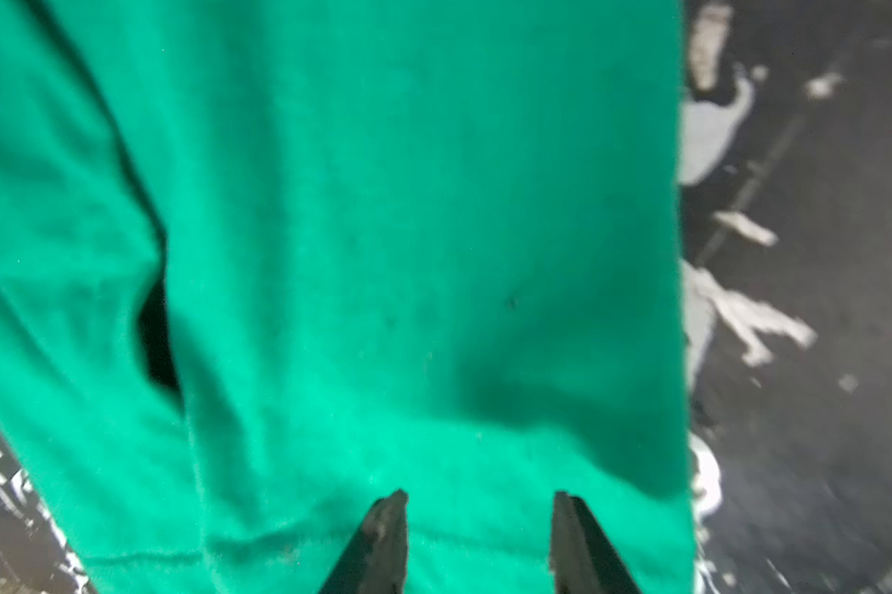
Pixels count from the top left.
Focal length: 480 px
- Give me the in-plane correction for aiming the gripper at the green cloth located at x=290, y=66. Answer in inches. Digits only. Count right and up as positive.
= [-1.4, +3.0]
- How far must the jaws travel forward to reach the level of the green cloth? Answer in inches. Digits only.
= 1.2
